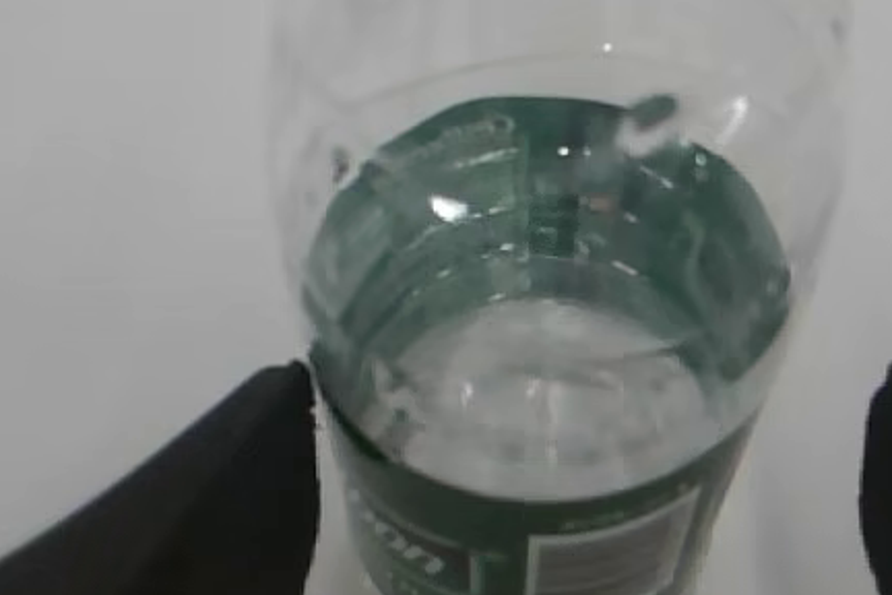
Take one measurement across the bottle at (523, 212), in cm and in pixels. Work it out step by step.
Actual span ≈ 12.9 cm
Edges: (279, 212), (831, 212)
Span in pixels = 831 - 279 = 552 px
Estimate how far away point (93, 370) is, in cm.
20.3
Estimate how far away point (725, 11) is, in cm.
29.4
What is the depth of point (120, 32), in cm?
27.2
